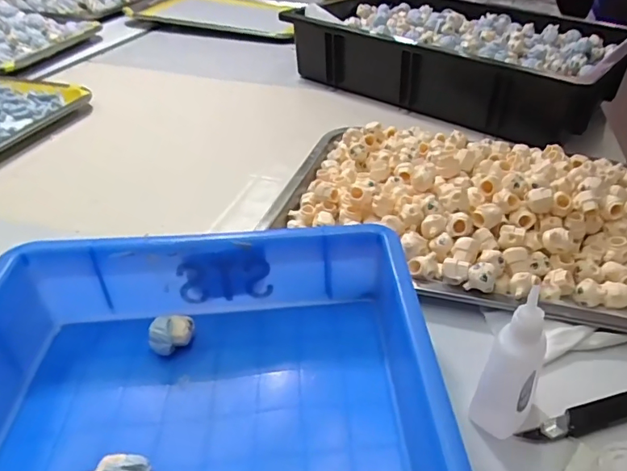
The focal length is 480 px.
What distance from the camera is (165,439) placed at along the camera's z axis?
0.901 ft

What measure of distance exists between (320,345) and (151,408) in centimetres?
10.6

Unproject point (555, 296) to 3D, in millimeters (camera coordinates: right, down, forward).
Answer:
(177, 44, 336)

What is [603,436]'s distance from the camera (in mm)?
262

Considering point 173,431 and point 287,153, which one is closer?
point 173,431

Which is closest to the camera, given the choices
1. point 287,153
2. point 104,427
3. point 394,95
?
point 104,427

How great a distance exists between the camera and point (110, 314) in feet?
1.165

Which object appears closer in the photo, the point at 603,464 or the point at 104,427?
the point at 603,464

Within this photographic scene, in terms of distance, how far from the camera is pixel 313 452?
0.873ft

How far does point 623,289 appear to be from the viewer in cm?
33.8

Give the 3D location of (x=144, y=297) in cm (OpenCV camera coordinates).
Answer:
(-11.4, 4.2, 34.8)

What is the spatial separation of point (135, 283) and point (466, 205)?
250 millimetres

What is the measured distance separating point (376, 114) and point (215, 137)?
265 millimetres

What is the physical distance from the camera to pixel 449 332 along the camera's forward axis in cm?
33.6

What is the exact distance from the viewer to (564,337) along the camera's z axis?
31.4 cm

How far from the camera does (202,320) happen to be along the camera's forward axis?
0.354 m

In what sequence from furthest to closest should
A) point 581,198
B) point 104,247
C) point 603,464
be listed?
point 581,198 > point 104,247 > point 603,464

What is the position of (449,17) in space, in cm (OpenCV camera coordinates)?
(20.6, -32.9, 71.1)

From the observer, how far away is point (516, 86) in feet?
1.762

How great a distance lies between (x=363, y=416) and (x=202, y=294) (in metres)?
0.141

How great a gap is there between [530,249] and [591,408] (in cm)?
13.5

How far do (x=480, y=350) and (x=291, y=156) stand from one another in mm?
493
